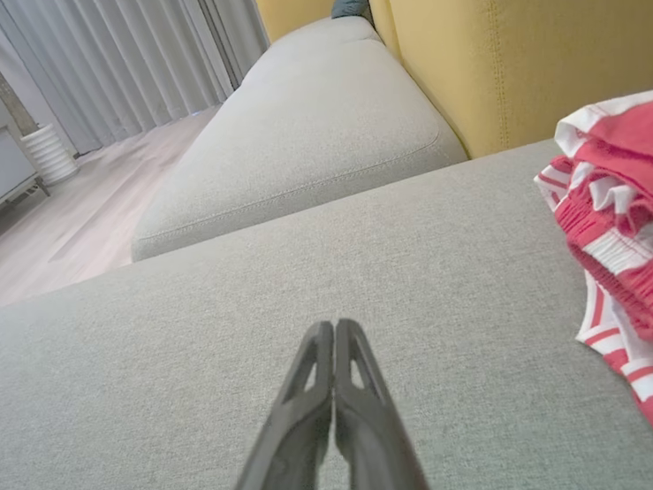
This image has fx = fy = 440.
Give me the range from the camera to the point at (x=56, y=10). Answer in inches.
about 136.7 inches
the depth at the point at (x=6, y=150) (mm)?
about 2794 millimeters
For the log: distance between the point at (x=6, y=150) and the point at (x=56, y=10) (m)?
about 1.364 meters
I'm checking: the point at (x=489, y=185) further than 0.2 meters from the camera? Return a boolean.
true
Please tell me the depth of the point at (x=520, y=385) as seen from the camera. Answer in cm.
about 20.4 centimeters
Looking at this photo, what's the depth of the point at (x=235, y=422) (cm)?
about 24.0 centimeters
